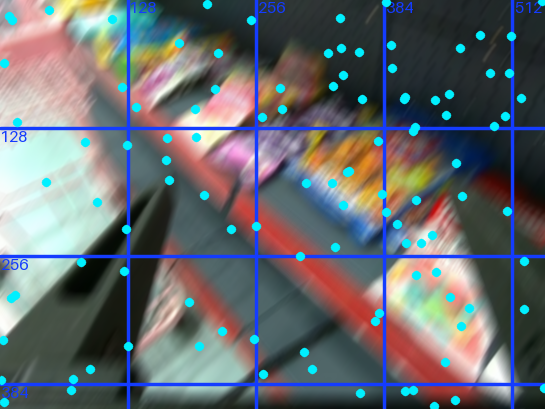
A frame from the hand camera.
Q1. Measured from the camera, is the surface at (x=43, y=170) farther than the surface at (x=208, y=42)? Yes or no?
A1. Yes.

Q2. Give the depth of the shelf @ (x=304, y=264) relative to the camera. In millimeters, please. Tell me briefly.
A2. Its depth is about 462 millimetres.

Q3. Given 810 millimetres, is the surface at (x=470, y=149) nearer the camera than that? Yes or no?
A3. Yes.

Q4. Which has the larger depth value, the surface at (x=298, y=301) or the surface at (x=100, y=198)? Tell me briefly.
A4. I'd go with the surface at (x=100, y=198).

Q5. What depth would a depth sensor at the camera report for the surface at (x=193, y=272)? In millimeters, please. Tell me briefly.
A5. About 946 millimetres from the camera.

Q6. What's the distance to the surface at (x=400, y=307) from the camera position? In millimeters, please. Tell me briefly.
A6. 376 millimetres.

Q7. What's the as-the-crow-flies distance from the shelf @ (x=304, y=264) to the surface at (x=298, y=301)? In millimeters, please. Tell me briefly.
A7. I'd say 437 millimetres.

